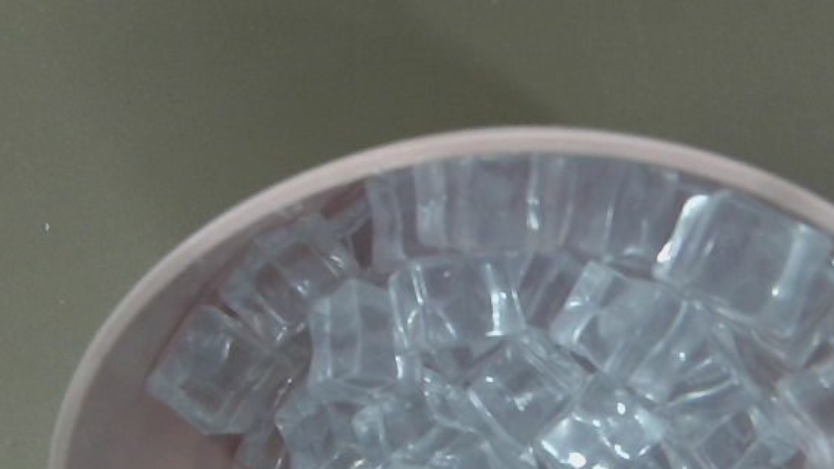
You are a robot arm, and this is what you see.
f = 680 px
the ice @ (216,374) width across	30 mm
